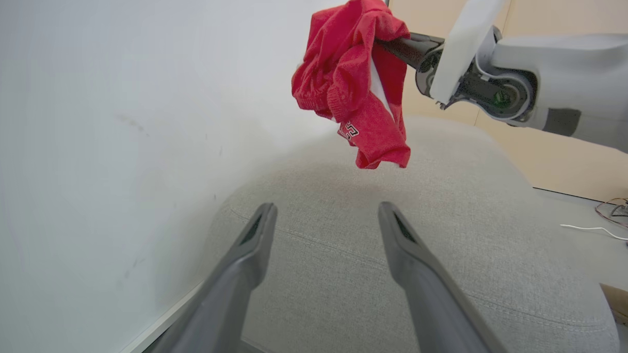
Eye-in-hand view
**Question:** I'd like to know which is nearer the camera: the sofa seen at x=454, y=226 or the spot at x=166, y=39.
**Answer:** sofa seen at x=454, y=226

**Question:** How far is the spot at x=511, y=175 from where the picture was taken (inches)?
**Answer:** 18.3

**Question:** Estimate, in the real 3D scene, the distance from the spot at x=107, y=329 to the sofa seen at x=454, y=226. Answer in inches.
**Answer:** 21.4

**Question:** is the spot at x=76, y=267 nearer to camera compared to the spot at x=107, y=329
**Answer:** yes

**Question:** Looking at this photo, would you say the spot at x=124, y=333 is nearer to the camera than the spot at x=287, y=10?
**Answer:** yes

